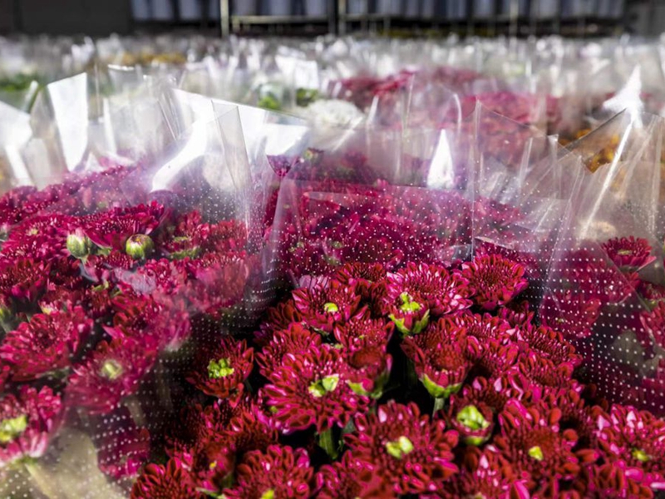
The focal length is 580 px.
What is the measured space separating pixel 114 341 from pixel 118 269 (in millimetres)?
126

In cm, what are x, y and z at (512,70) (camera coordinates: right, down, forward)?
(69, -68, 218)

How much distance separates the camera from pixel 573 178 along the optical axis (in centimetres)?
63

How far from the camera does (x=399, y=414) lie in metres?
0.42

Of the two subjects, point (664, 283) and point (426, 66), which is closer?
point (664, 283)

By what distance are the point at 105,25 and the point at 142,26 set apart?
0.48 meters

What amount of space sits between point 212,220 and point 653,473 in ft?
1.59

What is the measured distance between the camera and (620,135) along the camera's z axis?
745mm

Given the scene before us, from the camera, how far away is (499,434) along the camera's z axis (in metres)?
0.43

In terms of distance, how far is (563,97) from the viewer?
1583 mm

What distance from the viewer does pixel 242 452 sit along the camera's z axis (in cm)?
44

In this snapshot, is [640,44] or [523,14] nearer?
[640,44]

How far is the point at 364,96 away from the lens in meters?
1.70

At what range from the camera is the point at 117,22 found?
4.63 metres

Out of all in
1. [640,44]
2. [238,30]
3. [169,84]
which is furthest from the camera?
[238,30]

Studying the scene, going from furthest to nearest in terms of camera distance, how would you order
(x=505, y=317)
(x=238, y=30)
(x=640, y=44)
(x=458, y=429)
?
(x=238, y=30) > (x=640, y=44) > (x=505, y=317) > (x=458, y=429)

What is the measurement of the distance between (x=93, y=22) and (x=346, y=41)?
2.47 m

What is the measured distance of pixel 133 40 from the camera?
2.87m

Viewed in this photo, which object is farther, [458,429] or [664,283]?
[664,283]

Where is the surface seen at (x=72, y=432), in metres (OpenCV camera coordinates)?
(-0.20, 0.14, 0.44)

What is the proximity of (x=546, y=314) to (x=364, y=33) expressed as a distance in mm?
4141

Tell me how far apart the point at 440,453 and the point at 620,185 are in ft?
1.41

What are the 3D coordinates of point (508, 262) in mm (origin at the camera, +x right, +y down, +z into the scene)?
(182, 13, 593)
